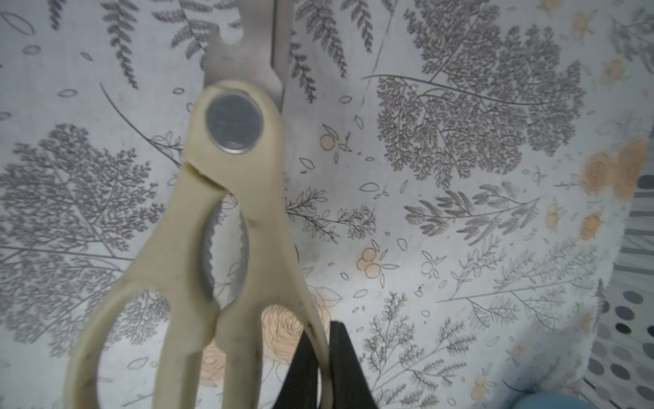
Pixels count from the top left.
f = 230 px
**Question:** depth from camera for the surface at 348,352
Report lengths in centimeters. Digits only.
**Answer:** 7.5

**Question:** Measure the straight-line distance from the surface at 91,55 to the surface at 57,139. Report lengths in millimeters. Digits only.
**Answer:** 32

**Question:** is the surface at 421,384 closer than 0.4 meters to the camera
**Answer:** Yes.

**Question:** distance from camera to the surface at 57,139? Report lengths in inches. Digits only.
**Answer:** 3.4

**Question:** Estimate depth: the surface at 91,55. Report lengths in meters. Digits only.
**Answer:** 0.086

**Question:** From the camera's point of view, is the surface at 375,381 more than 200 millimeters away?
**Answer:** No.

